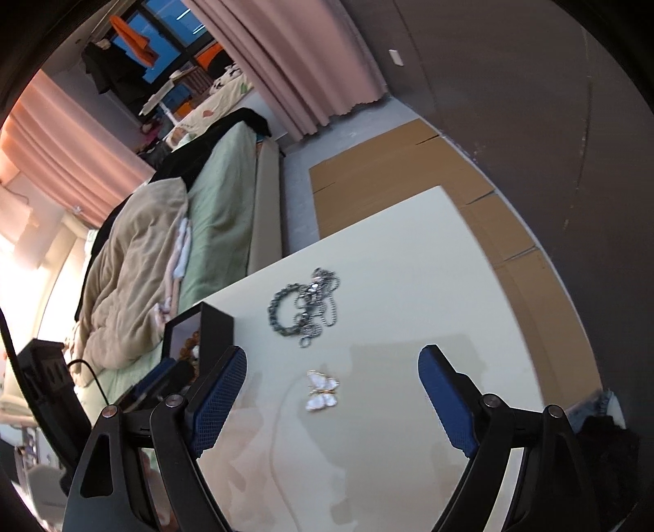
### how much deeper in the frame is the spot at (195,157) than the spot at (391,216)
63.4 cm

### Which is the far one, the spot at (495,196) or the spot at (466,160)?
the spot at (466,160)

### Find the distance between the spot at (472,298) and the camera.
19.6 cm

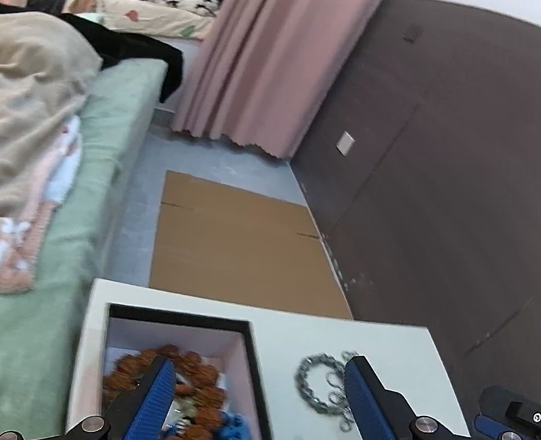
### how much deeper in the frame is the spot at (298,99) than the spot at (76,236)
123.1 cm

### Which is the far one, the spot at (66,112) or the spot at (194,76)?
the spot at (194,76)

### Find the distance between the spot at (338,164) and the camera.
138.9 cm

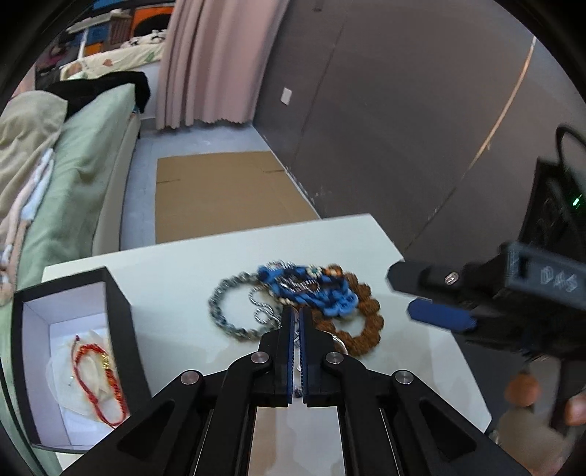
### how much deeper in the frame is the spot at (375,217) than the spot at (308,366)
64.7 cm

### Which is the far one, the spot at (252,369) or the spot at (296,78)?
the spot at (296,78)

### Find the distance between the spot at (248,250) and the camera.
22.5 cm

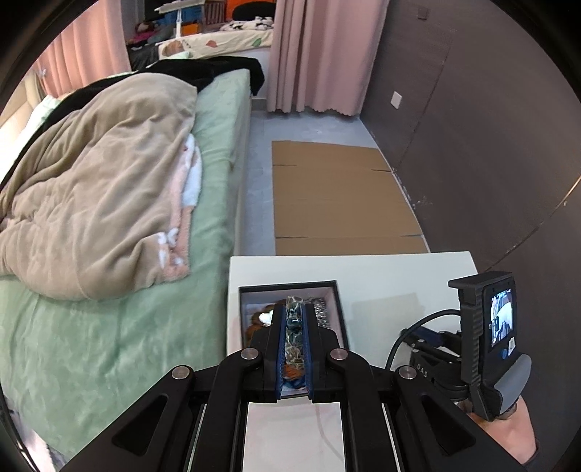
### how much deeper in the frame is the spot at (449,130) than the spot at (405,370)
58.6 cm

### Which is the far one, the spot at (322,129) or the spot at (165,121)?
the spot at (322,129)

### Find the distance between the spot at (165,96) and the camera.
36.0 cm

